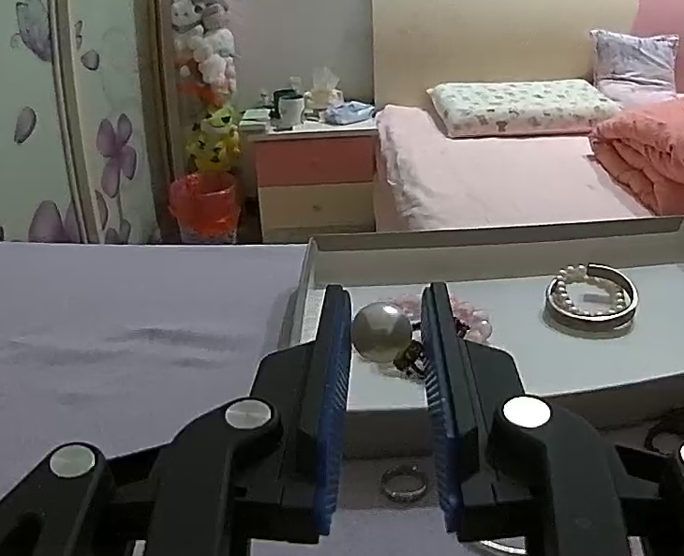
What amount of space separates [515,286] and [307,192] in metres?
1.69

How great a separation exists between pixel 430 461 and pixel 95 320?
0.851ft

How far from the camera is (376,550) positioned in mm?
230

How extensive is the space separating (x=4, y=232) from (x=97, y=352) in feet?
3.24

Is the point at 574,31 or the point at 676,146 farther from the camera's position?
the point at 574,31

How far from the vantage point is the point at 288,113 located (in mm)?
2032

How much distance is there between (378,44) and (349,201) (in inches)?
24.35

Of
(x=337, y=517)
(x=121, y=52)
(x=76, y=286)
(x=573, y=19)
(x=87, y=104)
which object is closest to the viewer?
(x=337, y=517)

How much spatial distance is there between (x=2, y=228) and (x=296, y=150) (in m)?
1.11

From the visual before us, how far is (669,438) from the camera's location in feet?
0.86

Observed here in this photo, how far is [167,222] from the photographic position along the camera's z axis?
2232 mm

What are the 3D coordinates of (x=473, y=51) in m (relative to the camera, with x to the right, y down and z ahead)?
(0.512, -0.873, 2.084)

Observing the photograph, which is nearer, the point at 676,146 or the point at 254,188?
the point at 676,146

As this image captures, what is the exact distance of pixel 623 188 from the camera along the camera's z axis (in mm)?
1382

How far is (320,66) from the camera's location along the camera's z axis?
7.138 ft

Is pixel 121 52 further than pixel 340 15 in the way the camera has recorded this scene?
No

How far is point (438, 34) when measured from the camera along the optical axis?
81.07 inches

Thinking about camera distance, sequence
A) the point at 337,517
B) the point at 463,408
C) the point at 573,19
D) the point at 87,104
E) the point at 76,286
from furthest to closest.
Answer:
the point at 573,19
the point at 87,104
the point at 76,286
the point at 337,517
the point at 463,408

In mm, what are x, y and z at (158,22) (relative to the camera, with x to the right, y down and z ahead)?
(-737, -963, 2020)

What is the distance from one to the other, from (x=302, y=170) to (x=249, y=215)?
0.31m

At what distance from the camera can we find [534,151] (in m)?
1.67

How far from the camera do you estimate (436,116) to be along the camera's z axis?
6.809ft

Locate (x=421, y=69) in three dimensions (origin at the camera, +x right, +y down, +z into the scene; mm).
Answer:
(304, -799, 2117)
